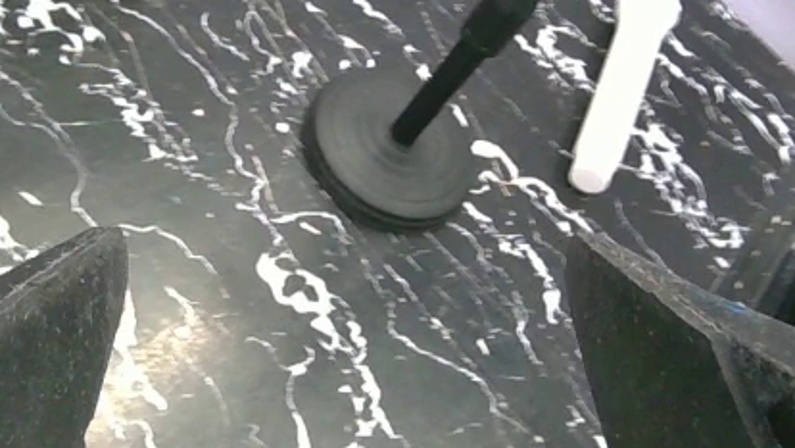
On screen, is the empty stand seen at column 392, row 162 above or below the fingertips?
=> above
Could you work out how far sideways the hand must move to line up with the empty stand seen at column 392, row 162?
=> right by 0.023 m
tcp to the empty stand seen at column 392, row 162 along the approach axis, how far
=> 0.194 m
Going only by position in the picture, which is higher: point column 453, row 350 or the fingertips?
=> the fingertips
